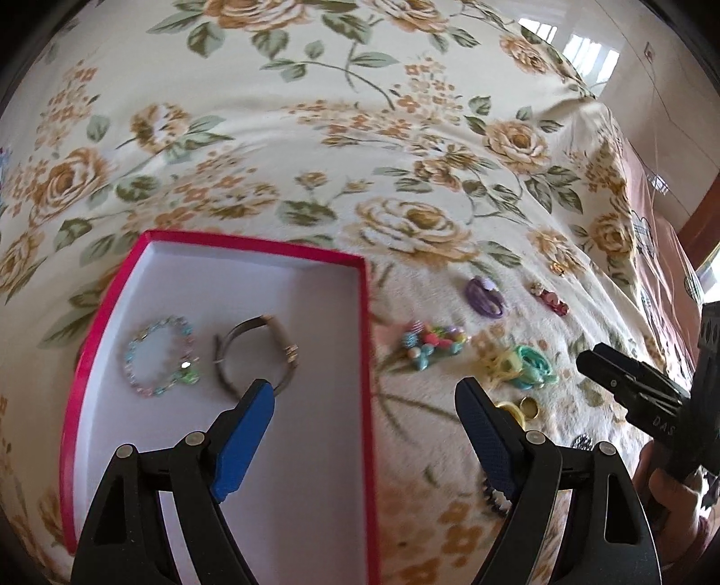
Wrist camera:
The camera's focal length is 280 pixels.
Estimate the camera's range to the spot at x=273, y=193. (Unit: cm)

28.9 cm

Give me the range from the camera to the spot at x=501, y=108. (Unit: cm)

42.2 cm

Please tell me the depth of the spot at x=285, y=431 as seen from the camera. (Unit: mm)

167 mm

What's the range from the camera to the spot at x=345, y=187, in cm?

31.7 cm

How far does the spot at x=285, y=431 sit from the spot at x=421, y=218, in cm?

27.1 cm

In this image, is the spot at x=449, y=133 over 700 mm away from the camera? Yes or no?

no

